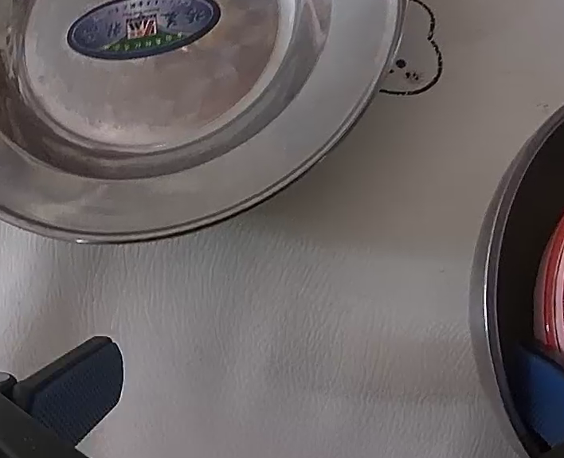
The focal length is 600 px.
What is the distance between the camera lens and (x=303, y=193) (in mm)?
185

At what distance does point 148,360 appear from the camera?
175 mm

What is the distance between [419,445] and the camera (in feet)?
0.563

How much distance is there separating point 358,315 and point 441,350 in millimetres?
29

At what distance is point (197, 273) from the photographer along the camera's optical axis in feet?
0.590

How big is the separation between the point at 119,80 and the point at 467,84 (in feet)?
0.381

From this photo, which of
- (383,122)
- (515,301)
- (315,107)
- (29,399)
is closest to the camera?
(29,399)

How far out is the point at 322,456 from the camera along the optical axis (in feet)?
0.562

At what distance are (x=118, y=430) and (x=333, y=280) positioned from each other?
0.082 metres

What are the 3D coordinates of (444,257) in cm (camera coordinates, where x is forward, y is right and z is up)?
(18.2, 5.1, -0.9)

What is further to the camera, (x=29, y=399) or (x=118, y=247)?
(x=118, y=247)

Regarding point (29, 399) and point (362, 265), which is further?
point (362, 265)

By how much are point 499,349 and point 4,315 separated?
0.147 meters

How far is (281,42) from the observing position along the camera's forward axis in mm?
181

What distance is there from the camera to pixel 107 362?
127 mm

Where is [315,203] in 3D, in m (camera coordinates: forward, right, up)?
(0.184, 0.010, 0.008)

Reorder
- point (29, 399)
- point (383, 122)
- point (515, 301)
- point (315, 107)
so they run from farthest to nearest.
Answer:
point (383, 122) → point (315, 107) → point (515, 301) → point (29, 399)

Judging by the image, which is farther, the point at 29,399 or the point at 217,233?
the point at 217,233

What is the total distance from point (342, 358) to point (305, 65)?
89 mm

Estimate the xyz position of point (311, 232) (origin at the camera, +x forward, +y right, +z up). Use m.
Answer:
(0.182, 0.009, -0.001)

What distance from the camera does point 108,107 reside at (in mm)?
179

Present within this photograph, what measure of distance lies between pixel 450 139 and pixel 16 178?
0.136 meters

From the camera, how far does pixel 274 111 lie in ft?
0.555
